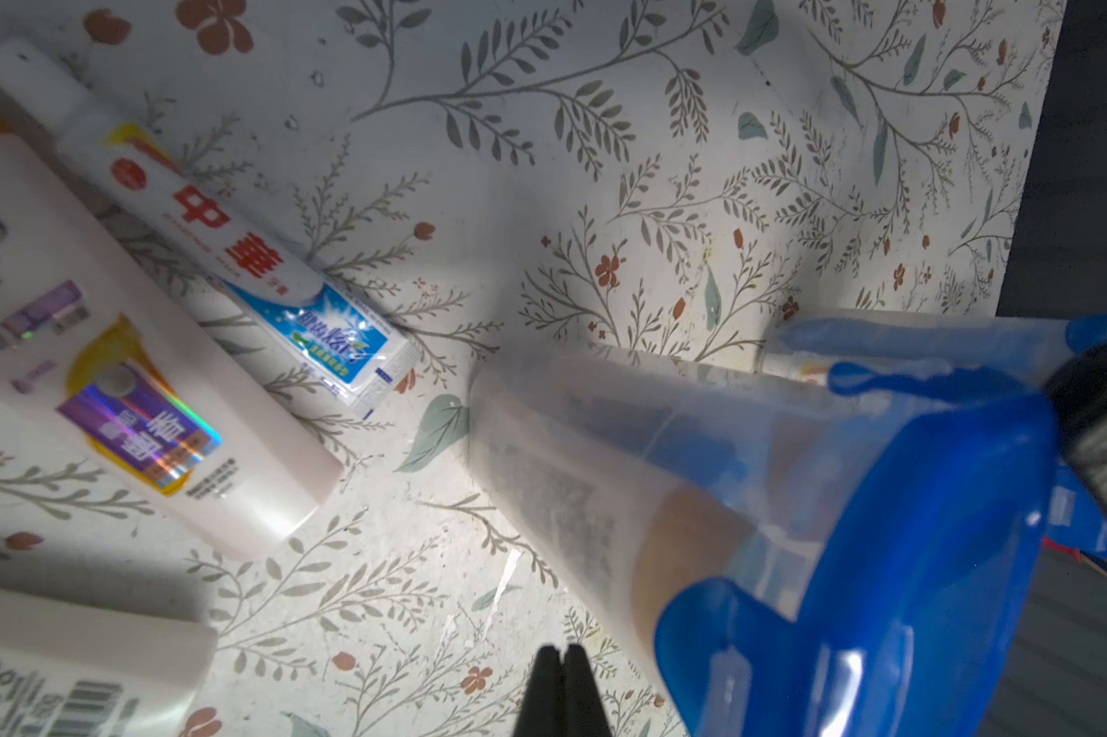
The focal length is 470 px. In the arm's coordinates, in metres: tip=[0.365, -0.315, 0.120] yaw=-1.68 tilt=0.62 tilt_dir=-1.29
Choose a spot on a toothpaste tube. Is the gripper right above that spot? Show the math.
Toothpaste tube: at (360, 356)
Spot straight below the gripper: (409, 491)
Error right in the image ≈ -0.014 m
Error up in the image ≈ 0.050 m
Image right, in the arm's axes = (cos(yaw), sin(yaw)) = (cos(-1.68), sin(-1.68)) = (-0.109, -0.994)
Image up, in the arm's axes = (-sin(yaw), cos(yaw)) = (0.994, -0.109)
Move = error right × image right + error up × image up = -0.014 × (-0.109, -0.994) + 0.050 × (0.994, -0.109) = (0.051, 0.008) m
Target = tip + move = (0.365, -0.315) + (0.051, 0.008) = (0.416, -0.307) m
Distance to move = √(0.051² + 0.008²) = 0.052 m
Lined up (within 0.02 m)? 0.052 ≥ 0.02, so no
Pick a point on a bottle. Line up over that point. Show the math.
Bottle: at (27, 679)
Spot straight below the gripper: (409, 491)
Error right in the image ≈ -0.097 m
Error up in the image ≈ -0.013 m
Image right, in the arm's axes = (cos(yaw), sin(yaw)) = (cos(-1.68), sin(-1.68)) = (-0.109, -0.994)
Image up, in the arm's axes = (-sin(yaw), cos(yaw)) = (0.994, -0.109)
Move = error right × image right + error up × image up = -0.097 × (-0.109, -0.994) + (-0.013) × (0.994, -0.109) = (-0.002, 0.098) m
Target = tip + move = (0.365, -0.315) + (-0.002, 0.098) = (0.363, -0.217) m
Distance to move = √((-0.002)² + 0.098²) = 0.098 m
Lined up to begin with (within 0.02 m)? 0.098 ≥ 0.02, so no
